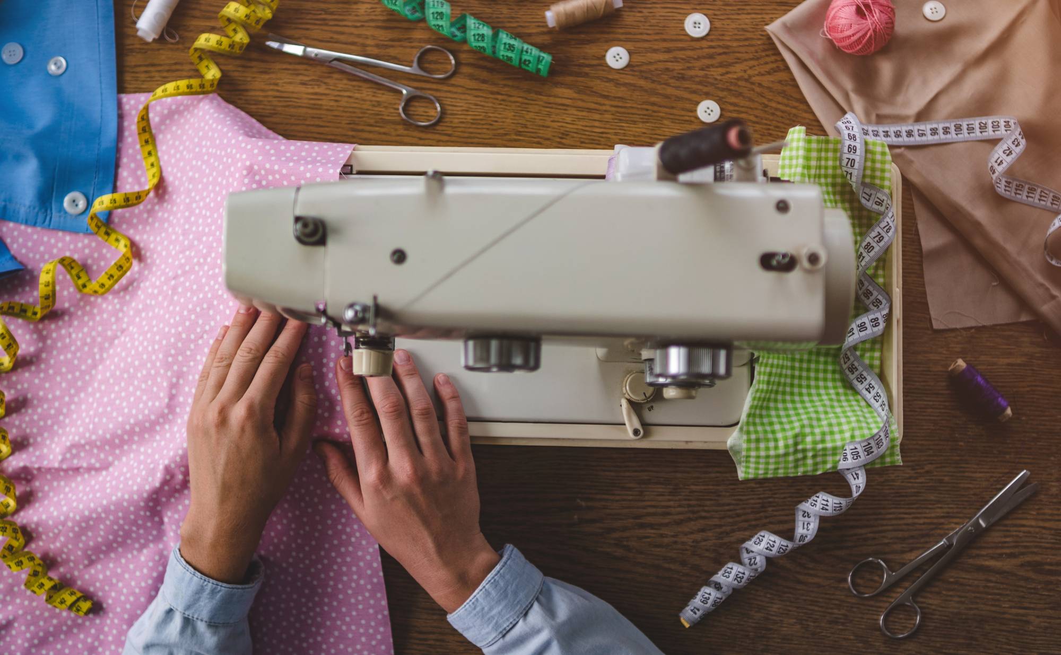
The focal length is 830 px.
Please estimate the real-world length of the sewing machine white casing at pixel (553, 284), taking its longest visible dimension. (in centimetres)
roughly 33.8 centimetres
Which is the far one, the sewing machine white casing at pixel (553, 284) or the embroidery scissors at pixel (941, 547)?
the embroidery scissors
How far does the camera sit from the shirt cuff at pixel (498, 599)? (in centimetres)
roughly 60.0 centimetres
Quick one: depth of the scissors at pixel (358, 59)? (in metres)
roughly 0.689 metres
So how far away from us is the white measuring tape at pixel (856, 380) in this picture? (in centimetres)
roughly 62.8 centimetres
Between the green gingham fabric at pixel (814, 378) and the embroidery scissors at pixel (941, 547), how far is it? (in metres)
roughly 0.191 metres
